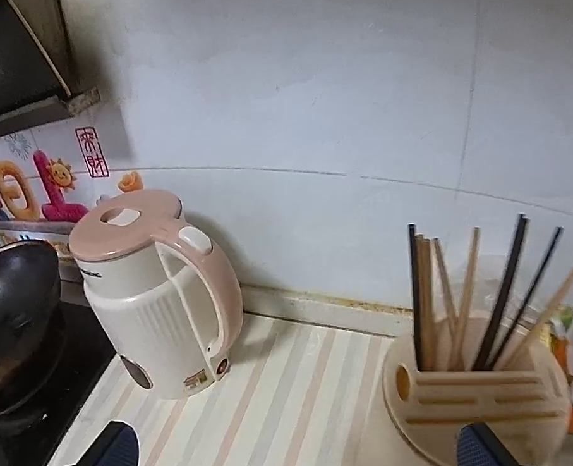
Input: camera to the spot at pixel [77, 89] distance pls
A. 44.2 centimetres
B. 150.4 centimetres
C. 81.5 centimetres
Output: A
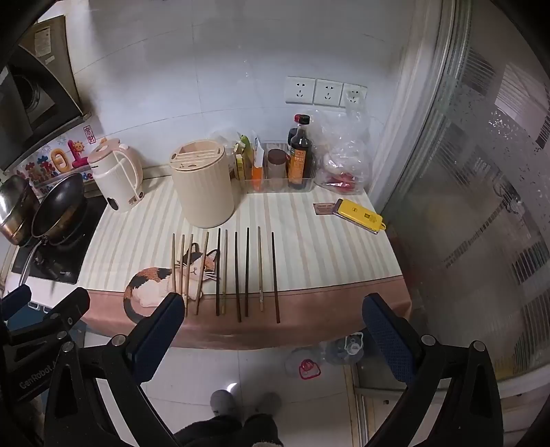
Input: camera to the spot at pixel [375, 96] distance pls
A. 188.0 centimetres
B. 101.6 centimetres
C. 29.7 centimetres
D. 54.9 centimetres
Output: D
